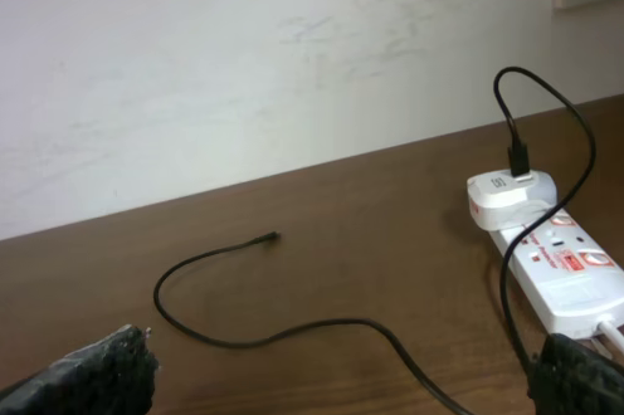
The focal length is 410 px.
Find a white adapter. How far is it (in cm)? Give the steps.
Pixel: (510, 201)
Edge pixels: (470, 206), (554, 189)
Size in the image = √((554 - 470)² + (206 - 189)²) = 86 px
True size ≈ 7.0 cm
Distance = focal length × true size / size in the image = 410 × 7.0 / 86 = 33.4 cm
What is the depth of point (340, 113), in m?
0.596
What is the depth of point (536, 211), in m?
0.344
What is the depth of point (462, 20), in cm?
54.3
